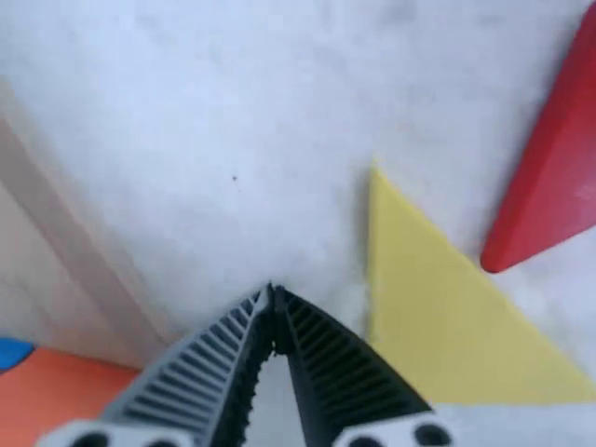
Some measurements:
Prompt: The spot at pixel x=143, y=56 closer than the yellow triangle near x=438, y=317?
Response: Yes

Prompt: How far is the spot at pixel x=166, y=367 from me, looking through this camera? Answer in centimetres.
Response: 8.9 centimetres

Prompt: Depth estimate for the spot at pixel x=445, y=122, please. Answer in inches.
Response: 4.0 inches

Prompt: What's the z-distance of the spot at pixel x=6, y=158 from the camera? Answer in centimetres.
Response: 10.4 centimetres

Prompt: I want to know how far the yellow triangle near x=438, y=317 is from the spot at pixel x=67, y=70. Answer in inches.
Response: 4.5 inches

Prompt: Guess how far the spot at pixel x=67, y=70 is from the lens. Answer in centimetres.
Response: 9.8 centimetres

